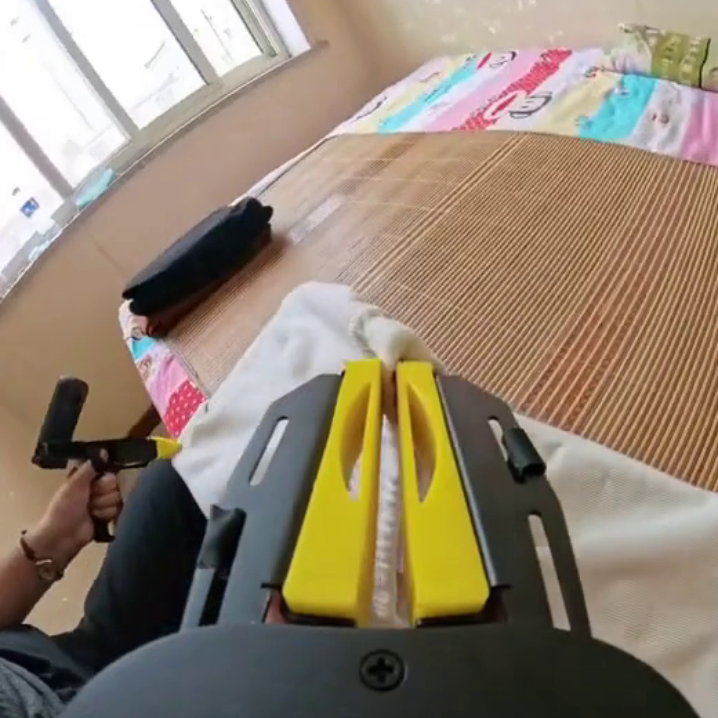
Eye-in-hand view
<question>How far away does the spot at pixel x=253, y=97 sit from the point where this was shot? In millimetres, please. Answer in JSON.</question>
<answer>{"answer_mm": 1475}</answer>
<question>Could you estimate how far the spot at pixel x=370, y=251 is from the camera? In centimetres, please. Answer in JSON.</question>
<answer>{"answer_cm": 66.6}</answer>
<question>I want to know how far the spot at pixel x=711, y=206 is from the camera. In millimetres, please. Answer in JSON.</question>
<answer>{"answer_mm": 392}</answer>
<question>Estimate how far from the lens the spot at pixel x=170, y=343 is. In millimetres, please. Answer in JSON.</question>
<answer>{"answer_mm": 818}</answer>
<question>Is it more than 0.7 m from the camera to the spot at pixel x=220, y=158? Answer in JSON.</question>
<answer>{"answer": true}</answer>
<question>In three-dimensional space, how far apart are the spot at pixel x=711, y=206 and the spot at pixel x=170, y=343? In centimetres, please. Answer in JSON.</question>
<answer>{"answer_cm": 104.6}</answer>
